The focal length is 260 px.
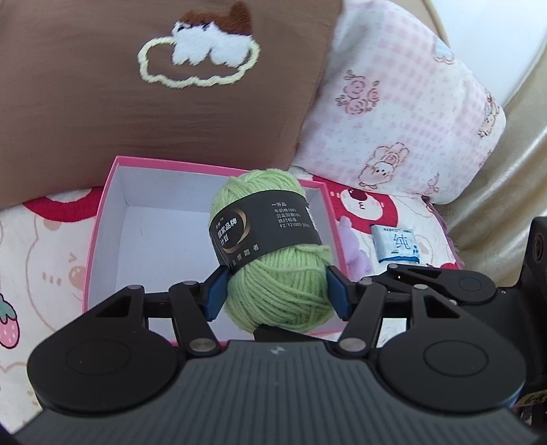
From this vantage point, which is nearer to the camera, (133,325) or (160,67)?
(133,325)

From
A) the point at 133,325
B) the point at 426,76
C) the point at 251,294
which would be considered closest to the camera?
the point at 133,325

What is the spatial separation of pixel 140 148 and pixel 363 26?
38.1 centimetres

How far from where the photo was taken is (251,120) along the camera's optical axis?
34.0 centimetres

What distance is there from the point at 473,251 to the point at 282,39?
36.80 inches

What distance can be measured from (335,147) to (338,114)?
67 mm

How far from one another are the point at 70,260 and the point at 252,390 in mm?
359

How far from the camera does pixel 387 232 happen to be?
0.494 metres

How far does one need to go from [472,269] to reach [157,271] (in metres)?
0.965

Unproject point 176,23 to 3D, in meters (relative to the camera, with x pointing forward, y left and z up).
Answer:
(0.233, 0.121, 0.229)

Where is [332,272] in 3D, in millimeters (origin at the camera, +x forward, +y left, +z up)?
(134, -31, -33)

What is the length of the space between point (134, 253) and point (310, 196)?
0.268 metres

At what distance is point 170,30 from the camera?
23.4 cm

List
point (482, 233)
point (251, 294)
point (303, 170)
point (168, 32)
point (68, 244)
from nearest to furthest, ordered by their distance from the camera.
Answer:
1. point (251, 294)
2. point (168, 32)
3. point (68, 244)
4. point (303, 170)
5. point (482, 233)

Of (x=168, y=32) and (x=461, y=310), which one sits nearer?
(x=461, y=310)

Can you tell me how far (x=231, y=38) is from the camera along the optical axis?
0.853ft

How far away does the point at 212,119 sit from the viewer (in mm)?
318

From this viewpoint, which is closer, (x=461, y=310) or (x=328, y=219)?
(x=461, y=310)

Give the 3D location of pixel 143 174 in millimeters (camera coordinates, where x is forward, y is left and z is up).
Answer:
(288, 166, 46)

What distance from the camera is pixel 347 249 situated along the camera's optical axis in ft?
1.323

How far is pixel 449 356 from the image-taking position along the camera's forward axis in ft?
0.149

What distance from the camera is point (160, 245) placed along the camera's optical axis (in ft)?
1.088

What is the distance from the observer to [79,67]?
0.209m
